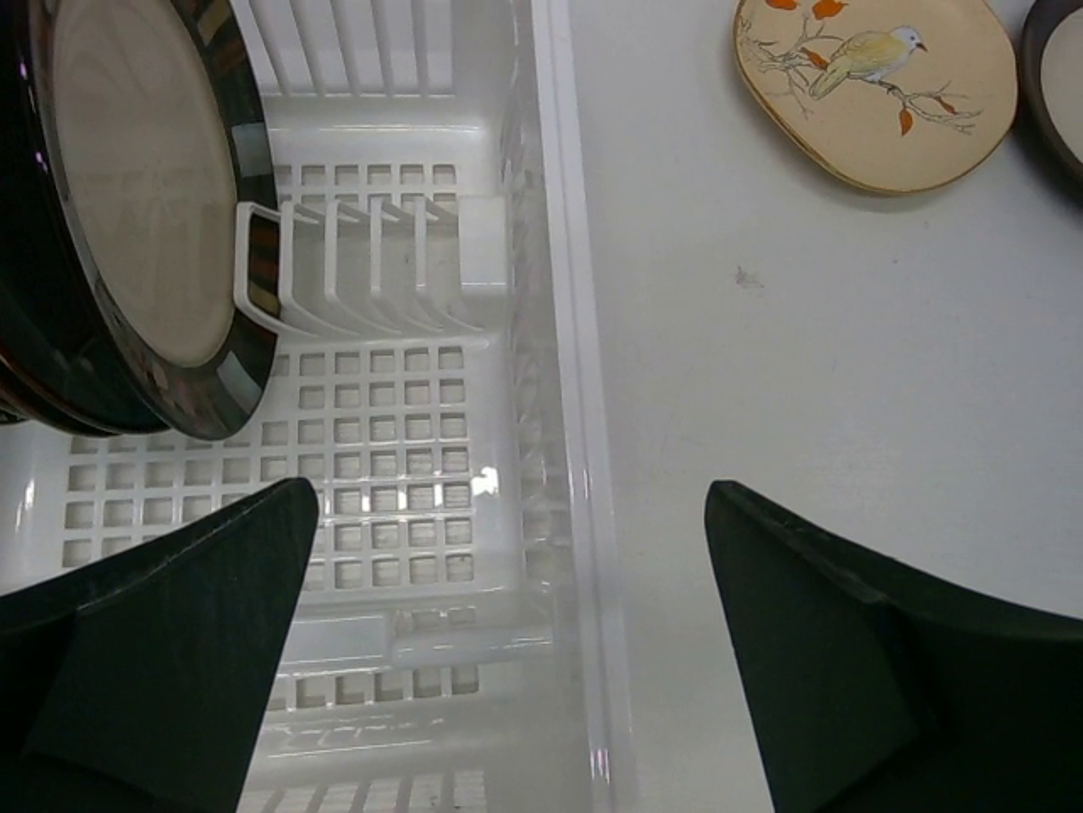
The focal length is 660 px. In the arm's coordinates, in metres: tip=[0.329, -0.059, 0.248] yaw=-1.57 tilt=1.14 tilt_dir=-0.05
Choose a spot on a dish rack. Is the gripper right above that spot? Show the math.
Dish rack: at (437, 373)
Where the gripper would land: (475, 548)
Error right in the picture ≈ -0.024 m
Error up in the picture ≈ 0.099 m
Picture right, in the arm's axes = (cos(yaw), sin(yaw)) = (cos(-1.57), sin(-1.57)) = (0.001, -1.000)
Picture up, in the arm's axes = (-sin(yaw), cos(yaw)) = (1.000, 0.001)
Move = error right × picture right + error up × picture up = -0.024 × (0.001, -1.000) + 0.099 × (1.000, 0.001) = (0.099, 0.024) m
Goal = tip + move = (0.329, -0.059) + (0.099, 0.024) = (0.428, -0.035) m
Length of the move = √(0.099² + 0.024²) = 0.102 m
Lined up (within 0.02 m)? 0.102 ≥ 0.02, so no
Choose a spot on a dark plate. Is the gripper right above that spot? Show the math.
Dark plate: at (104, 66)
Where the gripper would land: (475, 548)
Error right in the picture ≈ -0.145 m
Error up in the picture ≈ 0.160 m
Picture right, in the arm's axes = (cos(yaw), sin(yaw)) = (cos(-1.57), sin(-1.57)) = (0.001, -1.000)
Picture up, in the arm's axes = (-sin(yaw), cos(yaw)) = (1.000, 0.001)
Move = error right × picture right + error up × picture up = -0.145 × (0.001, -1.000) + 0.160 × (1.000, 0.001) = (0.160, 0.145) m
Goal = tip + move = (0.329, -0.059) + (0.160, 0.145) = (0.489, 0.086) m
Length of the move = √(0.160² + 0.145²) = 0.216 m
Lined up (within 0.02 m)? 0.216 ≥ 0.02, so no
